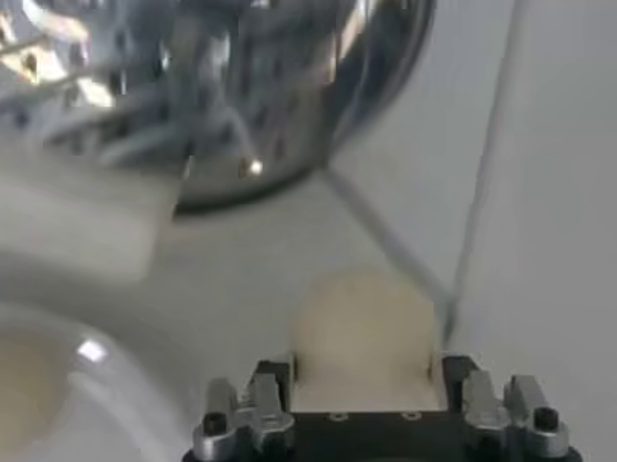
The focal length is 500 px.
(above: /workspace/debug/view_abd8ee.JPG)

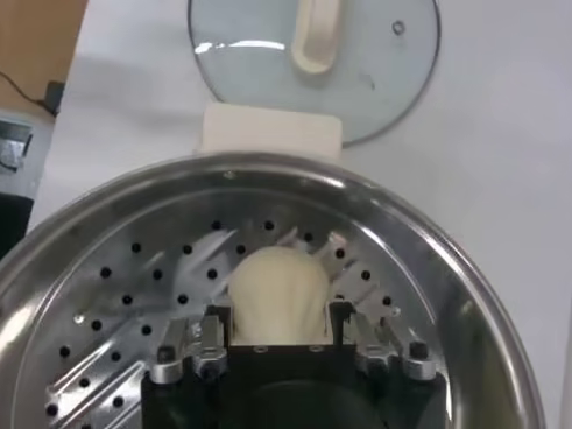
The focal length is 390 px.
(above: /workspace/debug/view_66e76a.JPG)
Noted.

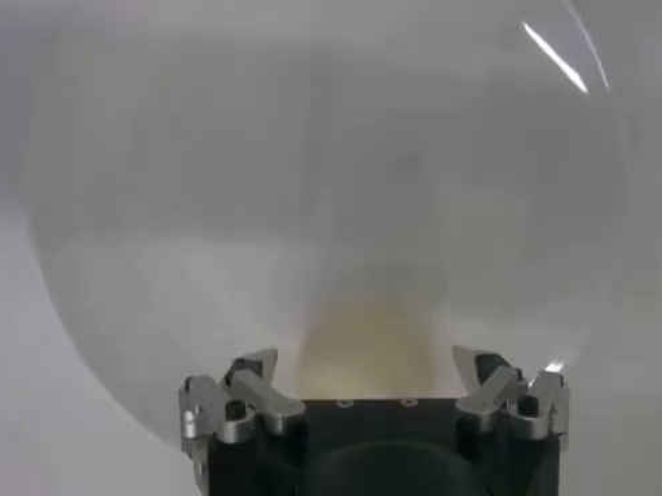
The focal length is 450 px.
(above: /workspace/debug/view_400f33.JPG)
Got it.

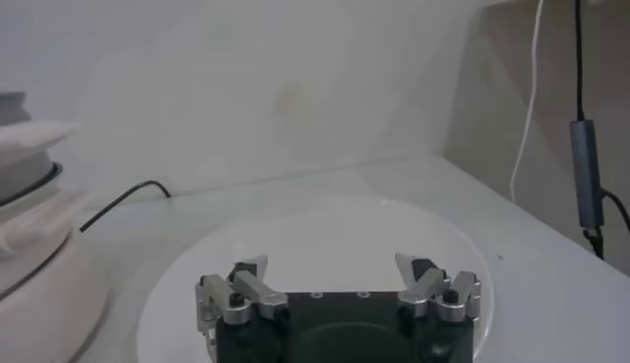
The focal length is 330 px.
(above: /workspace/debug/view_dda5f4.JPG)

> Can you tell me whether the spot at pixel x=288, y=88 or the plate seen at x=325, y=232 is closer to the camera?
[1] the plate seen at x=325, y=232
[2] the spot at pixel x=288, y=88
[1] the plate seen at x=325, y=232
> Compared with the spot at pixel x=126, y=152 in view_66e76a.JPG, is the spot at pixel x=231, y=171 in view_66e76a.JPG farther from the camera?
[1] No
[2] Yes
[1] No
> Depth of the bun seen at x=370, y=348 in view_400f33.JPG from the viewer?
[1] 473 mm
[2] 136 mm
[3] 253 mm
[3] 253 mm
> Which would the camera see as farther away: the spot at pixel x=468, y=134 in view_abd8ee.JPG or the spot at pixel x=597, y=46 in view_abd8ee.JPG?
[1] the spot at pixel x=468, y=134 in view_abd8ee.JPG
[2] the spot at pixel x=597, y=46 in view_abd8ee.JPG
[1] the spot at pixel x=468, y=134 in view_abd8ee.JPG
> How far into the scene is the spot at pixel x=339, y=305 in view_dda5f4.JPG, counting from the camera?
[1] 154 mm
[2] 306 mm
[1] 154 mm
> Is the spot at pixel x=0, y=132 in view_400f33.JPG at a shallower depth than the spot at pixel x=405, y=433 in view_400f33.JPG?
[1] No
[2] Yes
[1] No
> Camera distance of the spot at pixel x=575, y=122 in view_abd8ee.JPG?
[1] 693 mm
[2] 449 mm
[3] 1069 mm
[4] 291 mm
[2] 449 mm
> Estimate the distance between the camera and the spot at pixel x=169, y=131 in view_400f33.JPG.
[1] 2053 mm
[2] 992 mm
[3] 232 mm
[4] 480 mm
[3] 232 mm
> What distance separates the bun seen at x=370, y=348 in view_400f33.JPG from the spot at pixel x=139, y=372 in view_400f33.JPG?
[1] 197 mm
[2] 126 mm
[2] 126 mm
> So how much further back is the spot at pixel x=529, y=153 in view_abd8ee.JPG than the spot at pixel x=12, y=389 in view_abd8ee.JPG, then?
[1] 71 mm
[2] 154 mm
[2] 154 mm
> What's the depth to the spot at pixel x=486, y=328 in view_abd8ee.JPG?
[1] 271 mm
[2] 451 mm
[2] 451 mm
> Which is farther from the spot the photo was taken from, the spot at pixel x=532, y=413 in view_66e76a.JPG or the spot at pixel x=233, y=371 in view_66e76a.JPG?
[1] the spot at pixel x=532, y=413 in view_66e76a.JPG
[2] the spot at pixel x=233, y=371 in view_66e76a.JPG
[1] the spot at pixel x=532, y=413 in view_66e76a.JPG
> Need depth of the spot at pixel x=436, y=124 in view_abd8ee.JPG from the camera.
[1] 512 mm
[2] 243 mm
[1] 512 mm
